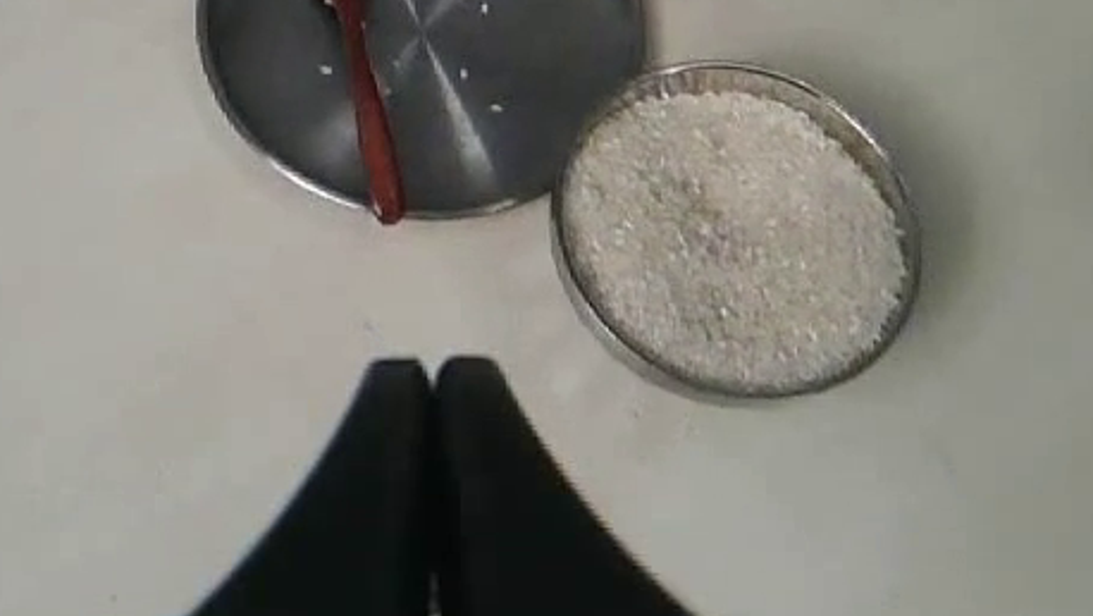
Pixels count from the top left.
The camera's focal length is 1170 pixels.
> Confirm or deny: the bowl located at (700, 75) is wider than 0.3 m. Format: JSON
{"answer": false}
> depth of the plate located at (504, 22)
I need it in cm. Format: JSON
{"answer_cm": 55.4}
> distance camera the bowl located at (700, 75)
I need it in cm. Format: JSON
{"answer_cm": 47.9}
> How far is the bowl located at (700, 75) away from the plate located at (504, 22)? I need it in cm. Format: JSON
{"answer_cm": 10.9}
